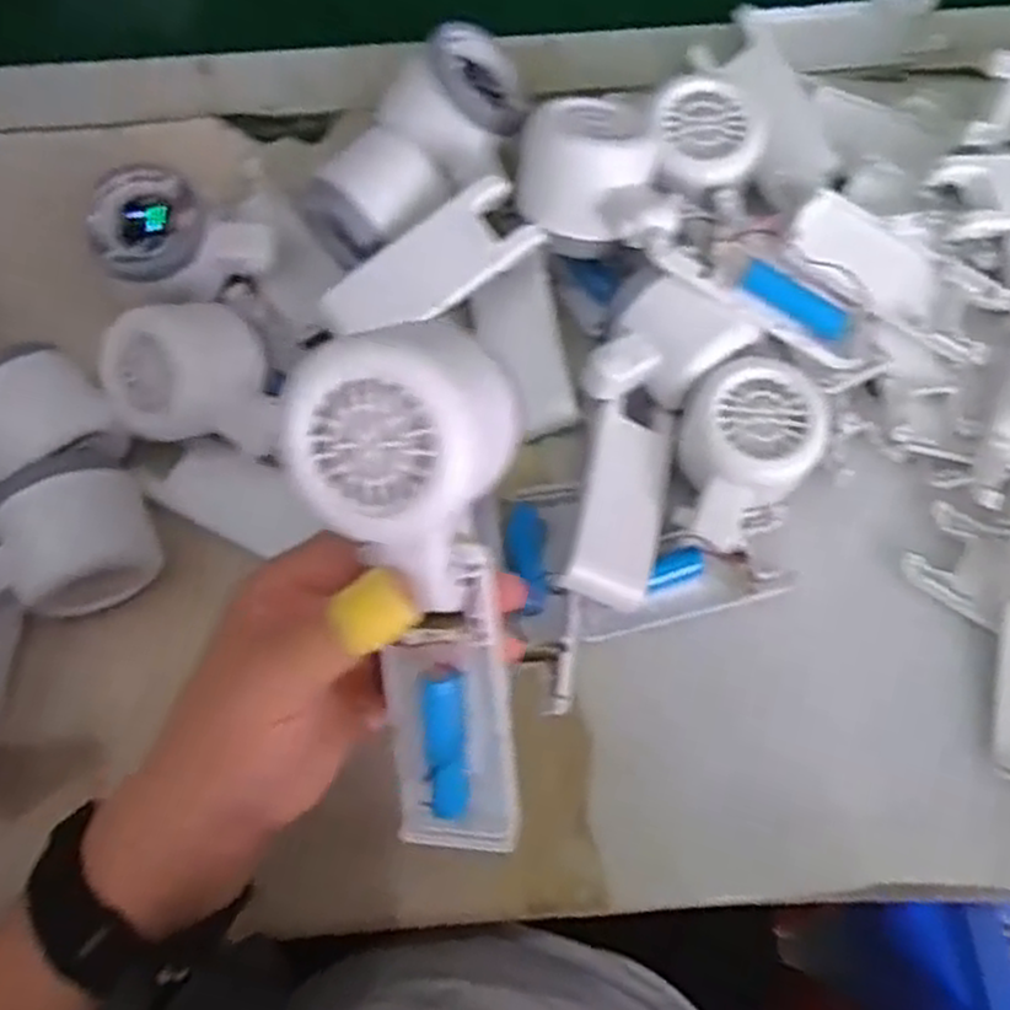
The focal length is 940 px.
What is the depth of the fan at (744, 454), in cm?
41.5
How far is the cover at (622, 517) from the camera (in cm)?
42.4
